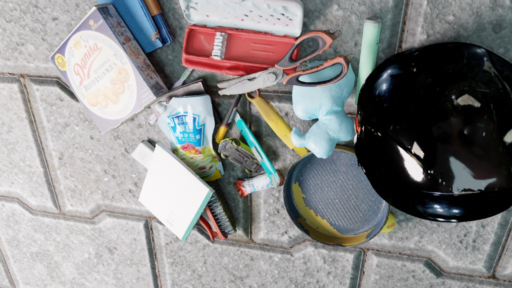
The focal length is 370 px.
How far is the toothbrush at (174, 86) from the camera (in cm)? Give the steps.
Edges: (189, 68), (149, 123)
Physical size parallel to the image plane ≈ 13.1 cm
Size in pixels = √((189 - 149)² + (123 - 68)²) = 68 px
Distance = focal length · physical size / size in pixels = 370 · 13.1 / 68 = 71.3 cm
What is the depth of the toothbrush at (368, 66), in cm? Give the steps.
Edges: (366, 18), (356, 105)
Physical size parallel to the image plane ≈ 14.8 cm
Size in pixels = √((366 - 356)² + (105 - 18)²) = 88 px
Distance = focal length · physical size / size in pixels = 370 · 14.8 / 88 = 62.2 cm
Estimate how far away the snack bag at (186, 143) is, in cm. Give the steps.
Edges: (190, 95), (206, 181)
Physical size parallel to the image plane ≈ 17.0 cm
Size in pixels = √((206 - 190)² + (181 - 95)²) = 87 px
Distance = focal length · physical size / size in pixels = 370 · 17.0 / 87 = 72.3 cm
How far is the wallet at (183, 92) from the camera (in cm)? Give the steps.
Edges: (150, 107), (216, 107)
Physical size parallel to the image plane ≈ 12.9 cm
Size in pixels = 216 - 150 = 66 px
Distance = focal length · physical size / size in pixels = 370 · 12.9 / 66 = 72.3 cm
